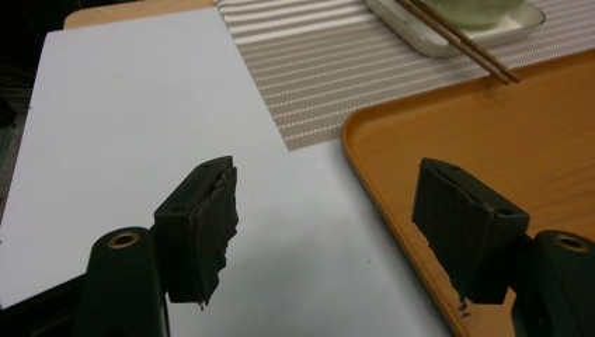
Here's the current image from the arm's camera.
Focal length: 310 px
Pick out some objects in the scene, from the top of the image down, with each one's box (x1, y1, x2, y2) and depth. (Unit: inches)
- wooden chopstick: [394, 0, 521, 84], 9.8 in
- striped placemat: [218, 0, 595, 150], 11.2 in
- brown wooden tray: [342, 51, 595, 337], 8.7 in

